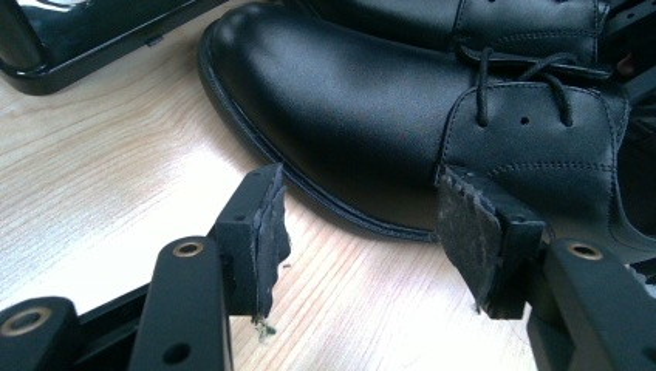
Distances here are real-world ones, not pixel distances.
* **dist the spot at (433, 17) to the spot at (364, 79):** 0.07 m
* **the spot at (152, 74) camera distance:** 0.19 m
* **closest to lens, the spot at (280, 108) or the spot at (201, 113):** the spot at (280, 108)
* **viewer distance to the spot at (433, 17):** 0.19 m
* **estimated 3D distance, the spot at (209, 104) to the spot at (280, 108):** 0.05 m
